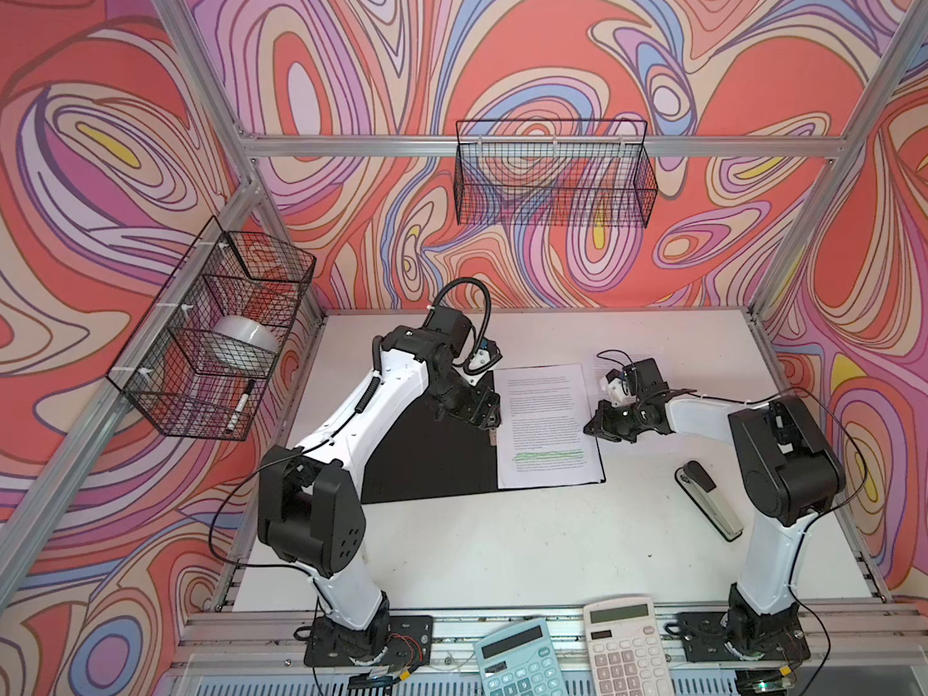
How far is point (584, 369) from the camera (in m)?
1.104
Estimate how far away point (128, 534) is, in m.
0.660
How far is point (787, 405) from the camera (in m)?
0.566
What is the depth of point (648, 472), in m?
0.941
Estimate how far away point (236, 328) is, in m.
0.751
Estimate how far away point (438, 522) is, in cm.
88.3
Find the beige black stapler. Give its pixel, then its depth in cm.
(692, 474), 89.7 cm
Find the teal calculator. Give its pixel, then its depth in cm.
(521, 669), 70.0 cm
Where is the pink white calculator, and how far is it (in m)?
(630, 668), 0.709 m
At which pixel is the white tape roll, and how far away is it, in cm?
(266, 337), 75.5 cm
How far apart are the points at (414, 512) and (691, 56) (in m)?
0.994
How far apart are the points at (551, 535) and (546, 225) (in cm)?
69.2
